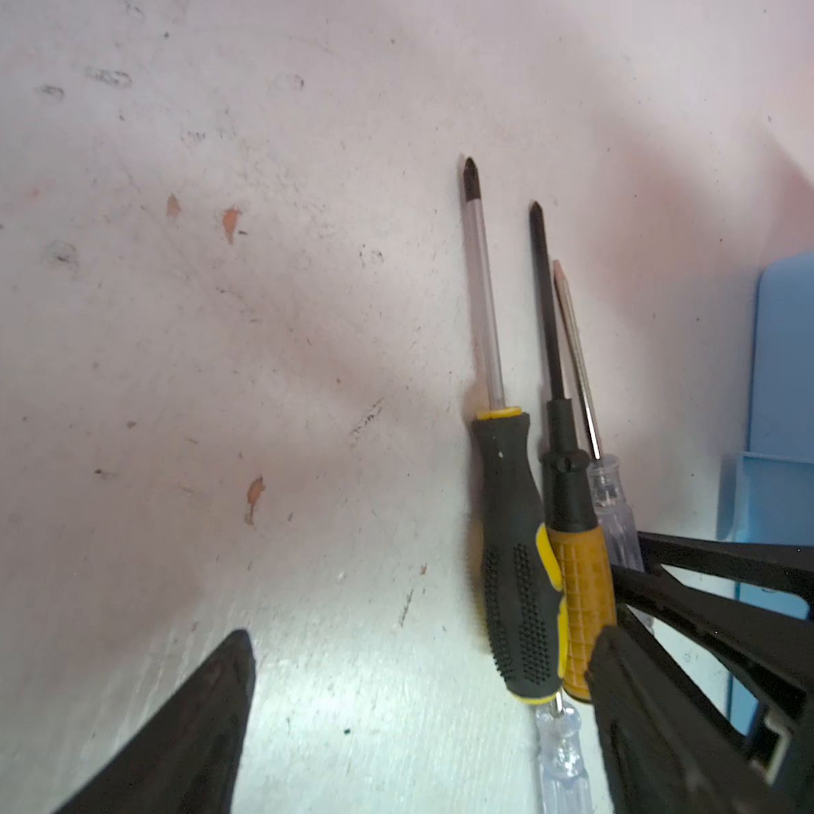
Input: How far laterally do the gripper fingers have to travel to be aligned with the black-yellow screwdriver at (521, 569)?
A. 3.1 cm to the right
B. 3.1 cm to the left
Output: A. 3.1 cm to the right
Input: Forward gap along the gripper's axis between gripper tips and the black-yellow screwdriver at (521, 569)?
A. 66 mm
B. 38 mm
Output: B. 38 mm
